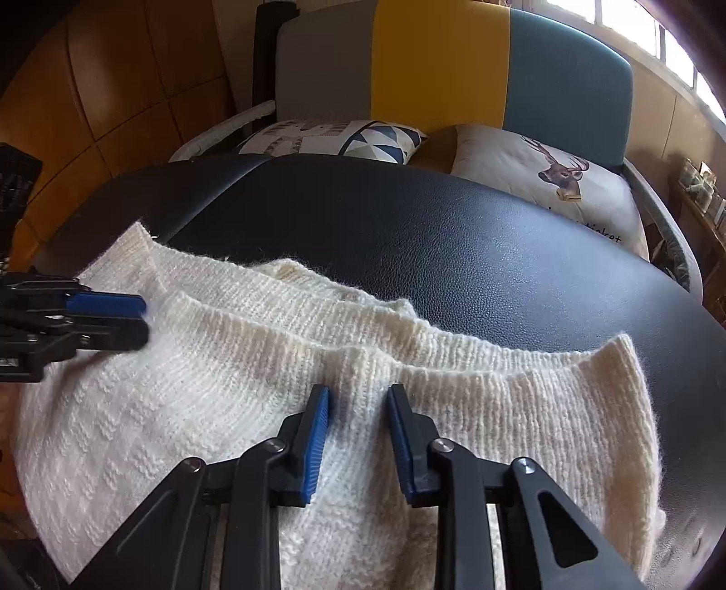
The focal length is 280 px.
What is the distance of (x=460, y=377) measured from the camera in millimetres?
120

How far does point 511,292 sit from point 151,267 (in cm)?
26.8

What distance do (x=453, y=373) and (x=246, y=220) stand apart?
0.781 ft

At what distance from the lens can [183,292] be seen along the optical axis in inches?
6.13

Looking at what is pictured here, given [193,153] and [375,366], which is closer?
[375,366]

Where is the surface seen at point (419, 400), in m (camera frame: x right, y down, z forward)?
(0.027, 0.037, 0.118)

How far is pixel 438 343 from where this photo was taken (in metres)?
0.135

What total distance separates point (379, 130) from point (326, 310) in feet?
2.017

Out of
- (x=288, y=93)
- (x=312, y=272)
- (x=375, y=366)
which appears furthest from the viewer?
(x=288, y=93)

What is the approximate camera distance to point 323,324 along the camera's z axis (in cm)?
14.8

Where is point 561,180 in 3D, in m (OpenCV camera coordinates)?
(0.418, -0.277, 0.405)

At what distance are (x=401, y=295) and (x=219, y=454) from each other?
0.140 metres

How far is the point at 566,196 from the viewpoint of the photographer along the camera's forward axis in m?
0.401

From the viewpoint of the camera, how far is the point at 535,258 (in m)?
0.194

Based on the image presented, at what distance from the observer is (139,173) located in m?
0.482

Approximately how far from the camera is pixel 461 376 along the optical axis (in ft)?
0.394

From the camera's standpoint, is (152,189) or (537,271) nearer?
(537,271)

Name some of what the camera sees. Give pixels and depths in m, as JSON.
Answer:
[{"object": "cream sweater", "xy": [227, 400], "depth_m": 0.118}]
